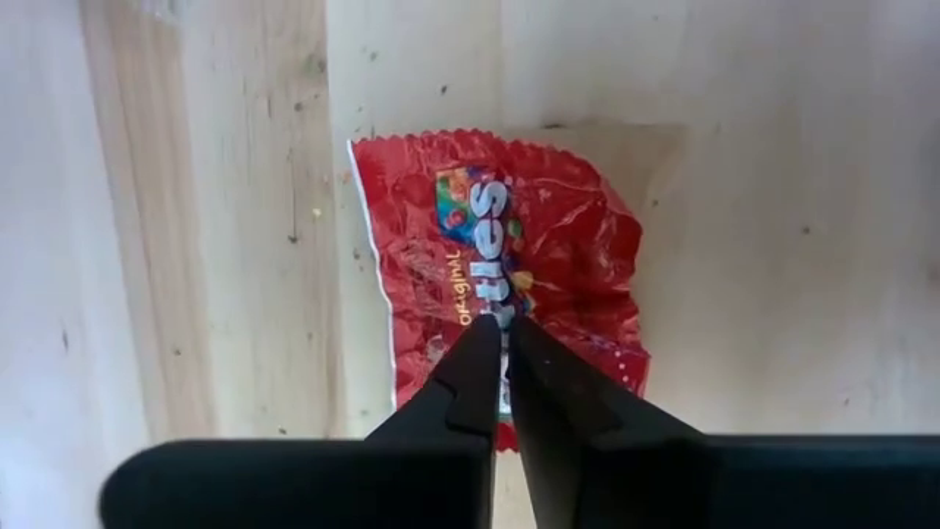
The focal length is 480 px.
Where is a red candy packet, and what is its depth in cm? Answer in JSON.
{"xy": [504, 228], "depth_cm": 11.0}
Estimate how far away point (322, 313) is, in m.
0.13
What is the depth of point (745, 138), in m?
0.11
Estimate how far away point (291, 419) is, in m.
0.14
